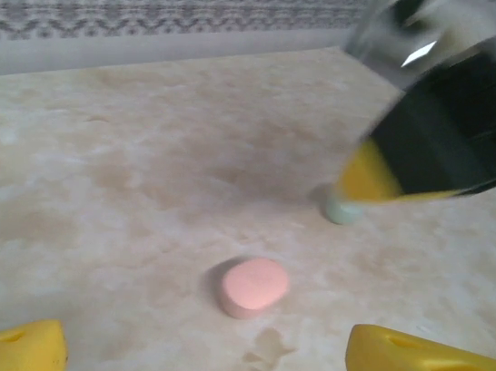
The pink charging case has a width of 1.7 inches.
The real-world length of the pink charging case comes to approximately 2.4 inches.
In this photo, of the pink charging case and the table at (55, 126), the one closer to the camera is the pink charging case.
